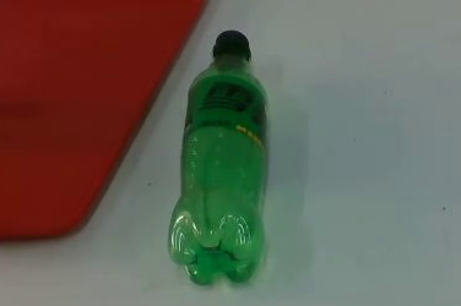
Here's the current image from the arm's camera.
Of the red tray at <66, 33> and the bottle at <216, 231>, the one sitting further away is the red tray.
To grasp the bottle at <216, 231>, the gripper must open about 6 centimeters.
The estimated distance from the bottle at <216, 231> to the red tray at <66, 33> is 35 centimeters.
